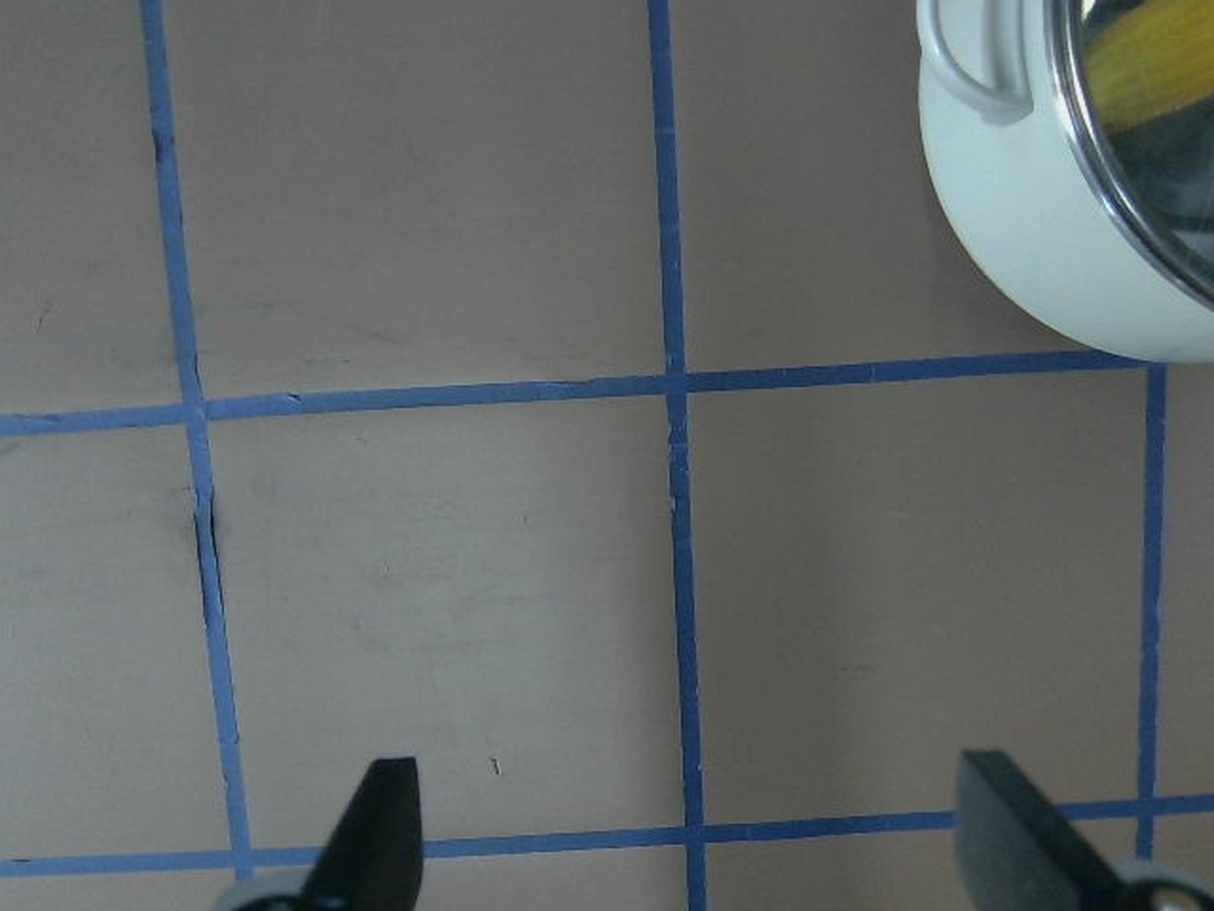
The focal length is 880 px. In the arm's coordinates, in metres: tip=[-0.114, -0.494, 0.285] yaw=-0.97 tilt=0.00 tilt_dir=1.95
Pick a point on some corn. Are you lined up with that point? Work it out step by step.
Corn: at (1152, 57)
Spot straight below the gripper: (639, 513)
Offset right in the picture ≈ 0.195 m
Offset up in the picture ≈ 0.190 m
Picture right, in the arm's axes = (cos(yaw), sin(yaw)) = (cos(-0.97), sin(-0.97)) = (0.565, -0.825)
Picture up, in the arm's axes = (-sin(yaw), cos(yaw)) = (0.825, 0.565)
Move = offset right × picture right + offset up × picture up = 0.195 × (0.565, -0.825) + 0.190 × (0.825, 0.565) = (0.267, -0.054) m
Target = tip + move = (-0.114, -0.494) + (0.267, -0.054) = (0.153, -0.548) m
Length of the move = √(0.267² + (-0.054)²) = 0.272 m
Lined up (within 0.02 m)? 0.272 ≥ 0.02, so no
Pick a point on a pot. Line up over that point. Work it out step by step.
Pot: at (1068, 109)
Spot straight below the gripper: (639, 513)
Offset right in the picture ≈ 0.139 m
Offset up in the picture ≈ 0.157 m
Picture right, in the arm's axes = (cos(yaw), sin(yaw)) = (cos(-0.97), sin(-0.97)) = (0.565, -0.825)
Picture up, in the arm's axes = (-sin(yaw), cos(yaw)) = (0.825, 0.565)
Move = offset right × picture right + offset up × picture up = 0.139 × (0.565, -0.825) + 0.157 × (0.825, 0.565) = (0.208, -0.026) m
Target = tip + move = (-0.114, -0.494) + (0.208, -0.026) = (0.094, -0.520) m
Length of the move = √(0.208² + (-0.026)²) = 0.210 m
Lined up before moving (within 0.02 m)? 0.210 ≥ 0.02, so no
